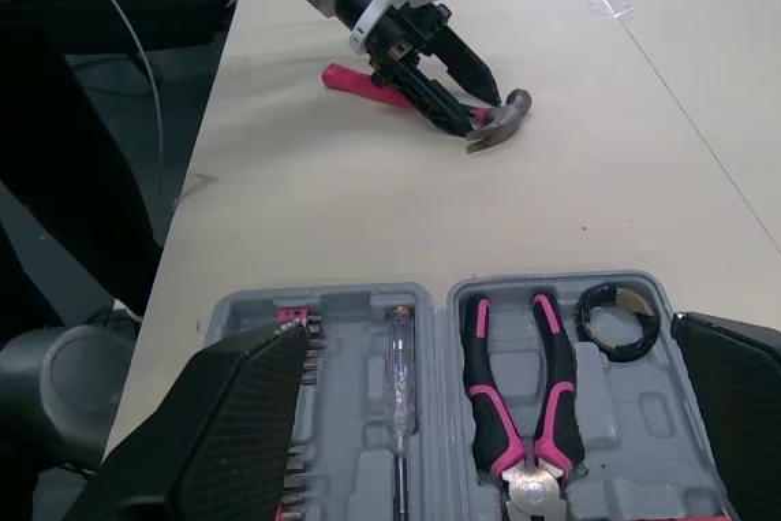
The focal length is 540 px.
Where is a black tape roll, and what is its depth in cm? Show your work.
Pixel: (602, 296)
Opposite edges: (581, 297), (652, 345)
Size in pixels = √((652 − 581)² + (345 − 297)²) = 86 px
True size ≈ 4.4 cm
Depth = focal length × true size ÷ size in pixels = 540 × 4.4 ÷ 86 = 27.6 cm
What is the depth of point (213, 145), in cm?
42.2
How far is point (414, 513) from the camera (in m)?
0.23
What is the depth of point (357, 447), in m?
0.25
